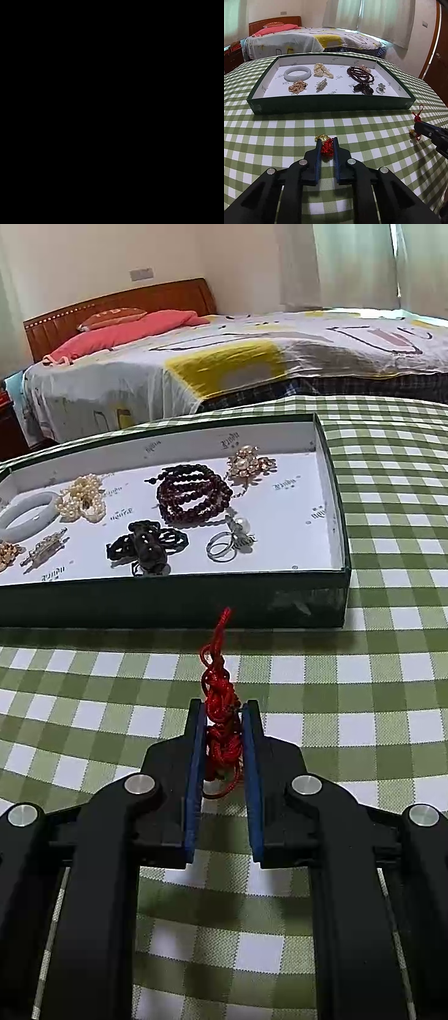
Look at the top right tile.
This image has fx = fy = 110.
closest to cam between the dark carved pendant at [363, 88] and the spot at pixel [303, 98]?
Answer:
spot at pixel [303, 98]
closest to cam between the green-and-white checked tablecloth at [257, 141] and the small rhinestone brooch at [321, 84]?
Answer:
green-and-white checked tablecloth
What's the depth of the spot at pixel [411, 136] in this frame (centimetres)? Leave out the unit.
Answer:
16.2
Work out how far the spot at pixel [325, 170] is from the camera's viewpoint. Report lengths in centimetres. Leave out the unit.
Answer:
10.9
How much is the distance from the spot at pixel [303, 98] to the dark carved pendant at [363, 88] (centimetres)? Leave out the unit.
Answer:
13.5
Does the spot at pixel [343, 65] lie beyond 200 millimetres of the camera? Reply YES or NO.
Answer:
YES
